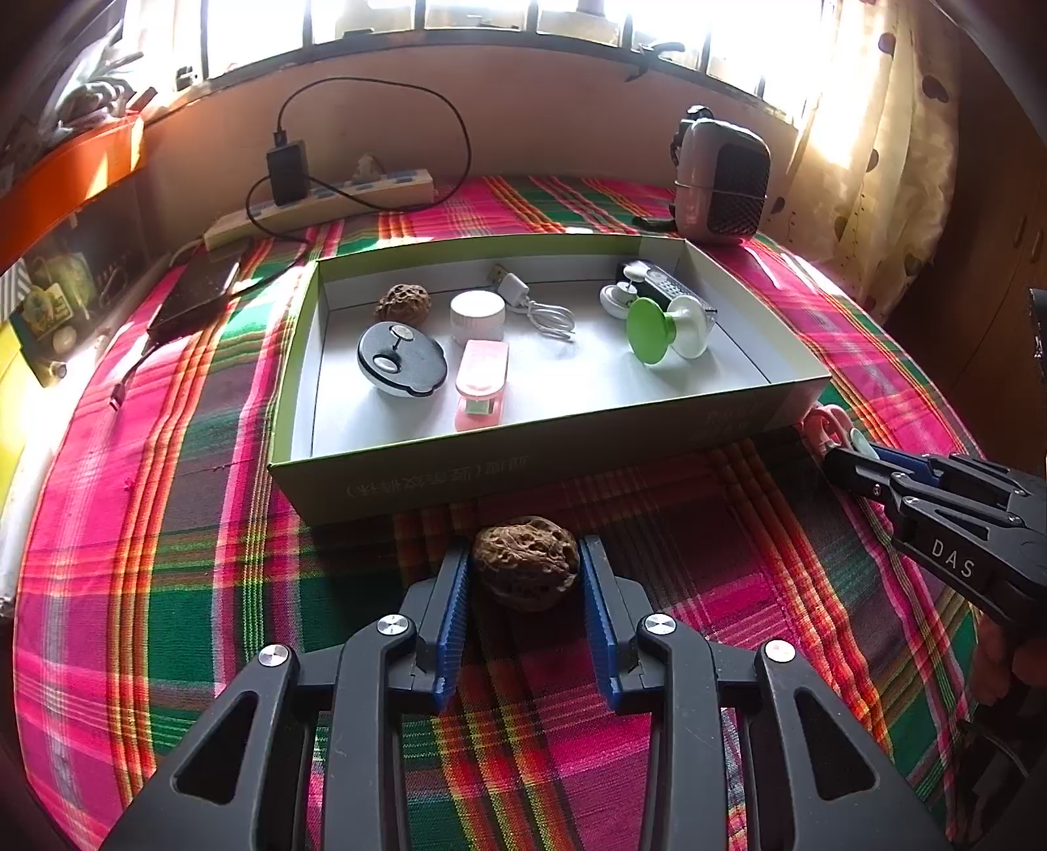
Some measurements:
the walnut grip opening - 0.028 m
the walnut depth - 0.102 m
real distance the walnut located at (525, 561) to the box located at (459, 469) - 0.038 m
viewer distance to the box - 0.124 m
